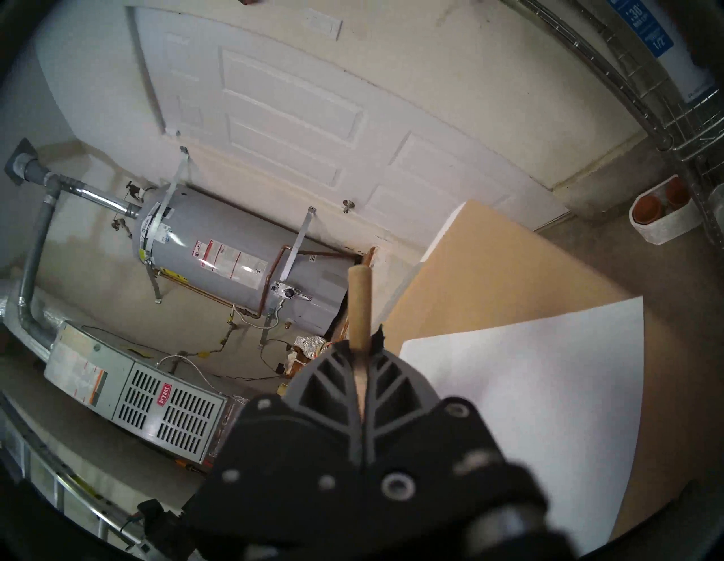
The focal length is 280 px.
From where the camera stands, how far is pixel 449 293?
315 mm

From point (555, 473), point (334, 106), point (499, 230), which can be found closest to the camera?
point (555, 473)

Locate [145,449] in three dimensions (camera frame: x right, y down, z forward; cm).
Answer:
(-141.6, 116.8, 150.8)

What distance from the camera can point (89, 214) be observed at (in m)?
1.940

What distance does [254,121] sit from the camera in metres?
1.233

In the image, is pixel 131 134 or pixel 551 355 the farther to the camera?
pixel 131 134

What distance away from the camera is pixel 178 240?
5.351 ft

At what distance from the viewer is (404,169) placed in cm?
121.0

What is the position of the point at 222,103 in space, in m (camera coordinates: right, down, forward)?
(-0.637, -0.798, 1.176)

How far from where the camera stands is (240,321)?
2.154m

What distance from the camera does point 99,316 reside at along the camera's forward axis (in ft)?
6.116

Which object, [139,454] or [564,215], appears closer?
[564,215]

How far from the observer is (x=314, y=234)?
199.2cm

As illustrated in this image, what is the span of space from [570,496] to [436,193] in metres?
1.305

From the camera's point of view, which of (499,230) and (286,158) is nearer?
(499,230)

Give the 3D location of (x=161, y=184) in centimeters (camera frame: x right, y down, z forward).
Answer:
(-161.3, -72.8, 205.1)

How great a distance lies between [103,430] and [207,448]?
94.7 cm

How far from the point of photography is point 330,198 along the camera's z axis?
160.2 cm

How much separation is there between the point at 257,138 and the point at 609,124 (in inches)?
57.38

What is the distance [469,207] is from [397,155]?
0.901m

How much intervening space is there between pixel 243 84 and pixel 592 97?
4.146 ft

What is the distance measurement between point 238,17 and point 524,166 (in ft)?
3.720

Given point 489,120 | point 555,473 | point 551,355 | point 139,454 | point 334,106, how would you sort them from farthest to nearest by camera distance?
point 139,454 > point 334,106 > point 489,120 > point 551,355 > point 555,473
